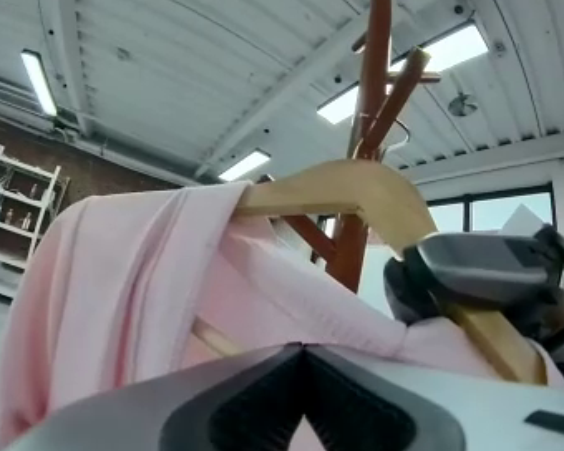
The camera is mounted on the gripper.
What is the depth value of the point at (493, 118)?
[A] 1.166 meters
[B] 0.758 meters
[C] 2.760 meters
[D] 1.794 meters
[D] 1.794 meters
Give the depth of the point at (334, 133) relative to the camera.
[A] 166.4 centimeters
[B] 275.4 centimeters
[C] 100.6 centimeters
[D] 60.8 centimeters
[B] 275.4 centimeters
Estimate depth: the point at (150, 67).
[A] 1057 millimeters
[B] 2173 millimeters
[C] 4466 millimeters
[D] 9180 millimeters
[B] 2173 millimeters
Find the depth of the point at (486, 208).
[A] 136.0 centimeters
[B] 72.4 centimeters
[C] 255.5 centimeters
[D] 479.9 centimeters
[C] 255.5 centimeters
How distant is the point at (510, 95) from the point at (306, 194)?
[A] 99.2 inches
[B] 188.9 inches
[A] 99.2 inches
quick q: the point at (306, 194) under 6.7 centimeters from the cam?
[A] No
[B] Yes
[A] No
